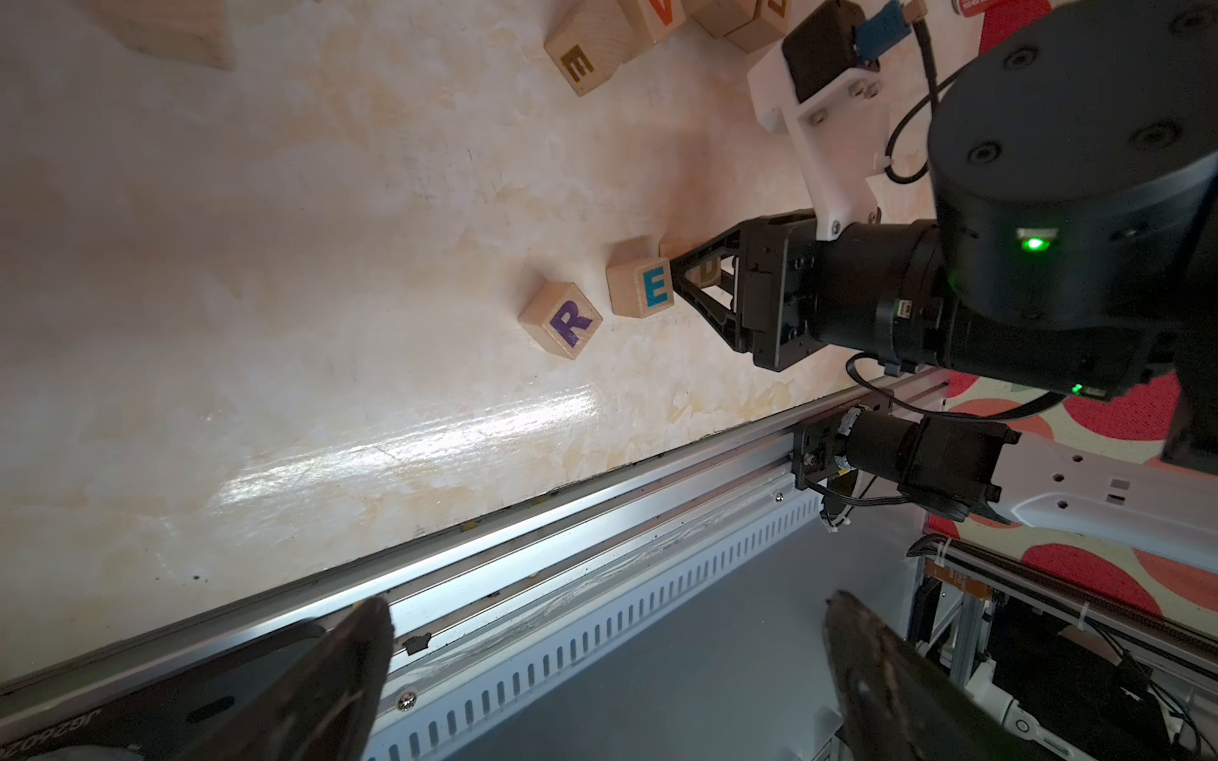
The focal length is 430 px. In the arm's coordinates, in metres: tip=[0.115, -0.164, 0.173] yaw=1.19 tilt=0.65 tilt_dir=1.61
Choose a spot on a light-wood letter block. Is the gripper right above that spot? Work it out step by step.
Light-wood letter block: pixel (640, 281)
Where the gripper would land: (426, 420)
Error right in the image ≈ 0.118 m
Error up in the image ≈ 0.066 m
Image right, in the arm's axes = (cos(yaw), sin(yaw)) = (cos(1.19), sin(1.19)) = (0.372, 0.928)
Image up, in the arm's axes = (-sin(yaw), cos(yaw)) = (-0.928, 0.372)
Move = error right × image right + error up × image up = 0.118 × (0.372, 0.928) + 0.066 × (-0.928, 0.372) = (-0.017, 0.134) m
Target = tip + move = (0.115, -0.164) + (-0.017, 0.134) = (0.098, -0.030) m
Distance to move = √((-0.017)² + 0.134²) = 0.135 m
Lined up (within 0.02 m)? 0.135 ≥ 0.02, so no
